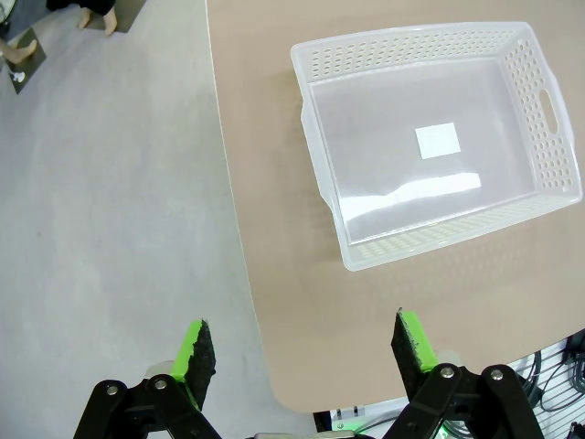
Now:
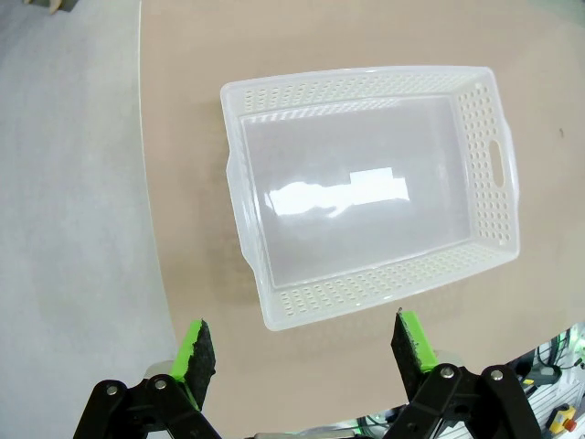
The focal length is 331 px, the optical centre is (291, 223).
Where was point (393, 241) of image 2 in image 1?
[462, 195]
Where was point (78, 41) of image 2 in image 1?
[137, 59]
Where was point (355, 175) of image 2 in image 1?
[420, 130]
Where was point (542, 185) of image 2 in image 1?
out of view
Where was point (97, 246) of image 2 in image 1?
[168, 251]
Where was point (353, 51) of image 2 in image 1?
[403, 23]
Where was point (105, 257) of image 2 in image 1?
[177, 261]
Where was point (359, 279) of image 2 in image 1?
[433, 229]
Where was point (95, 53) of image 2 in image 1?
[156, 69]
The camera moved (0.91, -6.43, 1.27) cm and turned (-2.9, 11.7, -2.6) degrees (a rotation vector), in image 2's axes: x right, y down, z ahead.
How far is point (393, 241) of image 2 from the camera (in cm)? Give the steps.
Match in image 1: (462, 195)
Lens distortion: too large to triangulate
Depth by eye ≈ 36.3 cm
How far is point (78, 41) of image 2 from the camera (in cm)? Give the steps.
Match in image 1: (137, 59)
Lens distortion: too large to triangulate
Depth by eye ≈ 99.1 cm
